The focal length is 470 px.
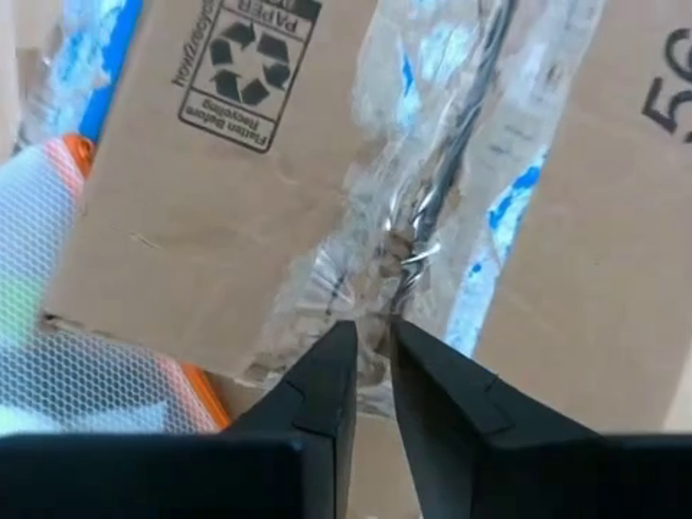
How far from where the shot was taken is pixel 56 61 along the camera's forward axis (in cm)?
26.5

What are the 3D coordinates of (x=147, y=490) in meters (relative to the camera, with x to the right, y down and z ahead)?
(-0.015, 0.018, 0.035)

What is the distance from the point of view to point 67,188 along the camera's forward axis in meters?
0.243

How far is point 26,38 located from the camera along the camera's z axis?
26.3 centimetres

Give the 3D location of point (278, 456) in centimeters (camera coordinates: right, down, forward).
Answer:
(-0.5, 1.4, 3.4)

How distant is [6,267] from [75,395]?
0.075 metres

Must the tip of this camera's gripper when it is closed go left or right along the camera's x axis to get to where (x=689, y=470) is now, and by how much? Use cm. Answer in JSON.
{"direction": "right", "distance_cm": 1.9}

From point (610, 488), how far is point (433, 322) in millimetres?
111

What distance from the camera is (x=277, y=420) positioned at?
0.200 feet

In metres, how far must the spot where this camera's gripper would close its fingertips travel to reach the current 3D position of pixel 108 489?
0.079

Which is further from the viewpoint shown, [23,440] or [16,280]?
[16,280]

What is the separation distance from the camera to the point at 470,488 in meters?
0.063

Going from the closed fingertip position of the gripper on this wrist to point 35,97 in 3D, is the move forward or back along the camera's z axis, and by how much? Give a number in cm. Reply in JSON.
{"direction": "forward", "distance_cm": 15.5}

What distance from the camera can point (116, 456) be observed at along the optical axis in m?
0.033

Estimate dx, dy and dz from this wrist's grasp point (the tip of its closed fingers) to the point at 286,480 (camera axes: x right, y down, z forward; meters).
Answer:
(-0.012, -0.004, -0.075)

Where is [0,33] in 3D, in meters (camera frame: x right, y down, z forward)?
(-0.198, -0.129, 0.261)

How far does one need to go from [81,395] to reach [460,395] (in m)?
0.230

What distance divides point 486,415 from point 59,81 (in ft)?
0.988

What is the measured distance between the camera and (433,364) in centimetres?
8.1

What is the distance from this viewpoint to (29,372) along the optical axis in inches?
9.04

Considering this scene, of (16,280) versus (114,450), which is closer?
(114,450)

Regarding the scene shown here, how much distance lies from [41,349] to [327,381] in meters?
0.223

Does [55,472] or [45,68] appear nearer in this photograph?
[55,472]

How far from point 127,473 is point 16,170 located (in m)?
0.267

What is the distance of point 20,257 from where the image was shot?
0.775 ft
